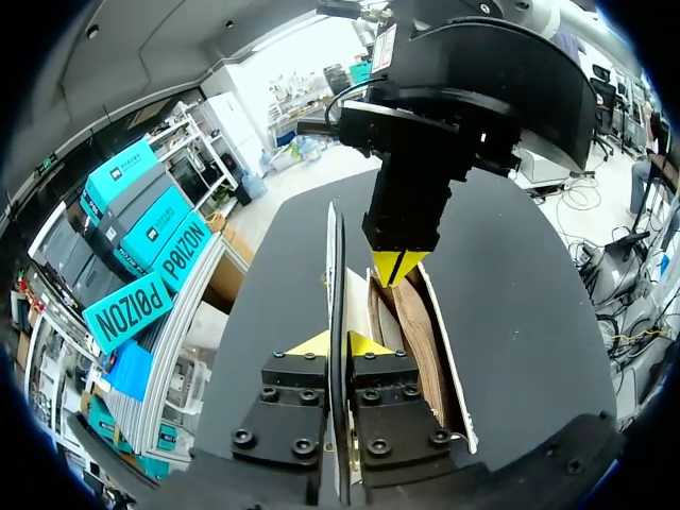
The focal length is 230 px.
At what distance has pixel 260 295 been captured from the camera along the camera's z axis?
0.484 m

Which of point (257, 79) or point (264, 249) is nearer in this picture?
point (264, 249)

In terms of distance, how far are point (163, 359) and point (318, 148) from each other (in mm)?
3764

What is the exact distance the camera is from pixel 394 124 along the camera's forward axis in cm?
9.2

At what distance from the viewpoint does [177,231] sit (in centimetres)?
76.6

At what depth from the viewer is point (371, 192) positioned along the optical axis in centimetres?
59.2

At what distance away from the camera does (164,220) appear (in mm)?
704

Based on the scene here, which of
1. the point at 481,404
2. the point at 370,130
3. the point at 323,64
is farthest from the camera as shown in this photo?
the point at 323,64

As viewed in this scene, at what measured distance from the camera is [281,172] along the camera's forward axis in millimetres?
3941

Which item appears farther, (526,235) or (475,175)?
(475,175)

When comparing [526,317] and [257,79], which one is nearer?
[526,317]

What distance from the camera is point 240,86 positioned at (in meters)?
3.198

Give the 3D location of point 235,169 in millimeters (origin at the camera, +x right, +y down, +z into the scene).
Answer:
(-1797, -1448, 3402)

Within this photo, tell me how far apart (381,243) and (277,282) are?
39.2cm

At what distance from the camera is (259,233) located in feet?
8.405

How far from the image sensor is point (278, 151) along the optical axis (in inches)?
151.83

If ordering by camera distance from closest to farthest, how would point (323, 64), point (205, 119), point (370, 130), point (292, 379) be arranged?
point (292, 379) → point (370, 130) → point (205, 119) → point (323, 64)

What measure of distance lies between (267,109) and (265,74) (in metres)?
0.815

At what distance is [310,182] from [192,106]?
8.051ft

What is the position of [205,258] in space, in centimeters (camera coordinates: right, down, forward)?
(-57.8, 2.3, 85.1)

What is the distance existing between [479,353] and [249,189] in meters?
3.744

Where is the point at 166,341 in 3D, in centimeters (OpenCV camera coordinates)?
(-59.2, 30.2, 55.5)

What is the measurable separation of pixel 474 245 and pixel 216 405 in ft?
1.866
